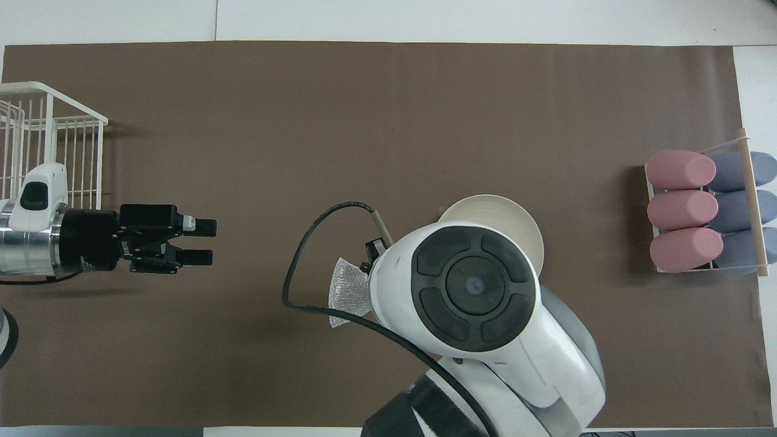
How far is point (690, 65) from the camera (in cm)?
88.8
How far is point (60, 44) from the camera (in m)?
0.914
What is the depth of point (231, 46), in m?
0.889
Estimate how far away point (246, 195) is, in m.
0.868
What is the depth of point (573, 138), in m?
0.880
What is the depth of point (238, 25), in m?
0.909
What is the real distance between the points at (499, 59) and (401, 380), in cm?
69.7
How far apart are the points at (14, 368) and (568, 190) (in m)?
1.167
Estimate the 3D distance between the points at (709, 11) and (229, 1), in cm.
105.6
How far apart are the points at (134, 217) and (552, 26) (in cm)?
88.7
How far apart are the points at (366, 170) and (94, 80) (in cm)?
61.5
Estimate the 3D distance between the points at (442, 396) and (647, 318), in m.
0.763
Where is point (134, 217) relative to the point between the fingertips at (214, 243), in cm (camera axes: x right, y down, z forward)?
-5.2, -3.4, -9.1
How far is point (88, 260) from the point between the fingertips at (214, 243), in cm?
13.9
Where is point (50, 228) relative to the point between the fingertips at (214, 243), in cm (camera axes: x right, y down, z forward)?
-14.1, -2.2, -10.0
